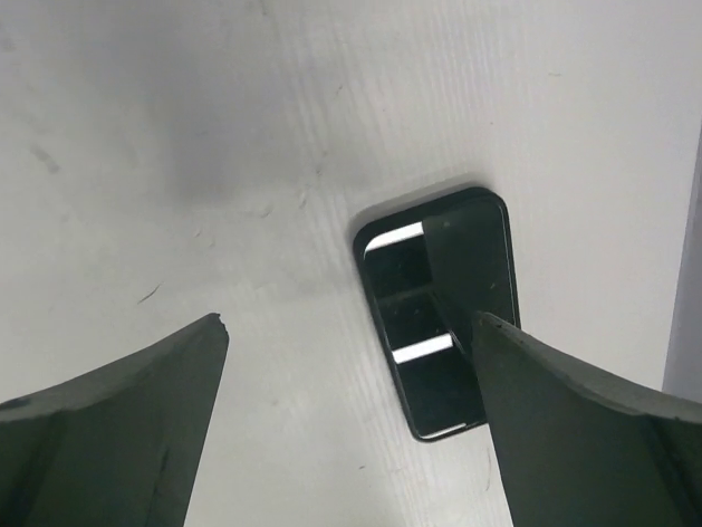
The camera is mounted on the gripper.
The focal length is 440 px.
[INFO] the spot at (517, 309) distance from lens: 23.3cm
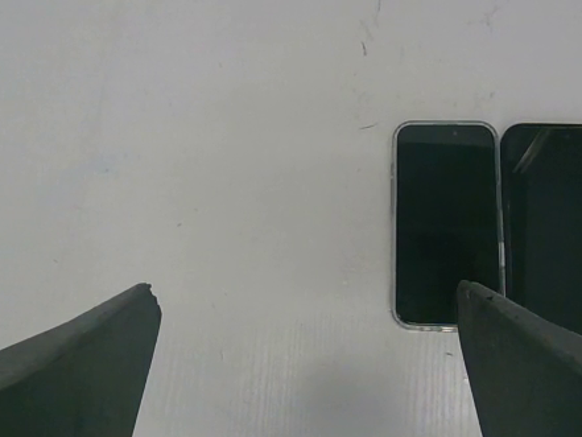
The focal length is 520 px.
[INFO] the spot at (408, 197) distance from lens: 36.3cm
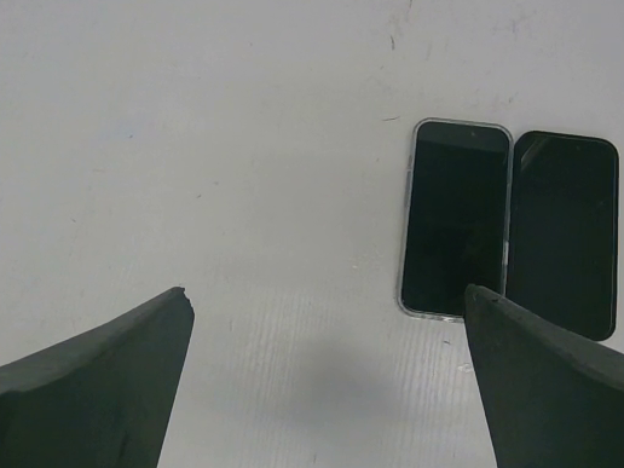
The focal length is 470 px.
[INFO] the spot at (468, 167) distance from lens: 34.7cm
